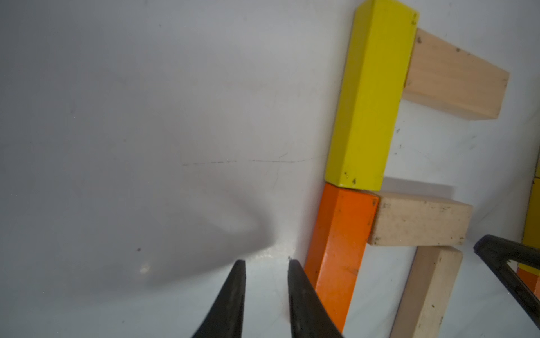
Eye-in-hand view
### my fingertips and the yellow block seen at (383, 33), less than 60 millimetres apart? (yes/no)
no

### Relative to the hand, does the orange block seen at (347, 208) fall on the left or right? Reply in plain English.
With the gripper as reference, the orange block seen at (347, 208) sits to the right.

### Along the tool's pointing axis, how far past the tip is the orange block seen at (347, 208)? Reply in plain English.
The forward offset of the orange block seen at (347, 208) from the gripper's fingertips along the gripper's pointing direction is 19 millimetres.

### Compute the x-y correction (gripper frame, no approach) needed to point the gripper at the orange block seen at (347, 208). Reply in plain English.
In gripper coordinates, pointing the fingers straight at the orange block seen at (347, 208) calls for a shift of 43 millimetres to the right and 22 millimetres up.

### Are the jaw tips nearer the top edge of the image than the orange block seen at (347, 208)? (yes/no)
No.

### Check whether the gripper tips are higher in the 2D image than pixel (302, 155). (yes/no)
No.

